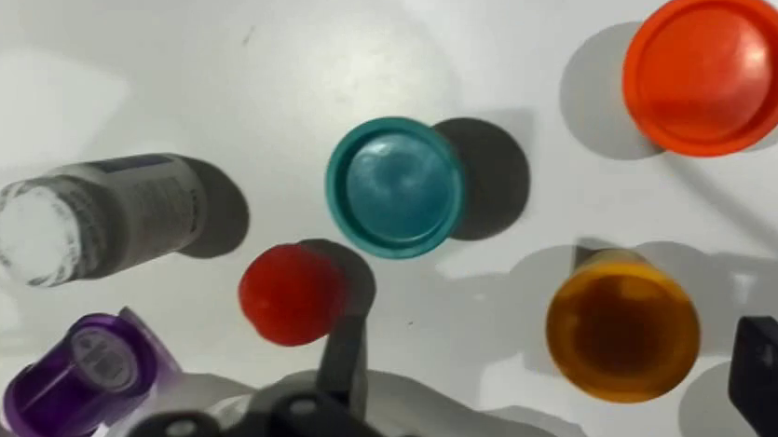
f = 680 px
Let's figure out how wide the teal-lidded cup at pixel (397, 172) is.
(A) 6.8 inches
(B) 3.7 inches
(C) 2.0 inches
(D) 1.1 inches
(C) 2.0 inches
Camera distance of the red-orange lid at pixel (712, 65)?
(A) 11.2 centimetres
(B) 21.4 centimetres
(B) 21.4 centimetres
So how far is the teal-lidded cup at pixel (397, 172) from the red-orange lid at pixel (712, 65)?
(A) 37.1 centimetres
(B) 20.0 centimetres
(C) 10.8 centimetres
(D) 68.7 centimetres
(C) 10.8 centimetres
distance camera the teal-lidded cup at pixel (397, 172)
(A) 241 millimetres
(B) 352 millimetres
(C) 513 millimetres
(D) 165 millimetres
(A) 241 millimetres
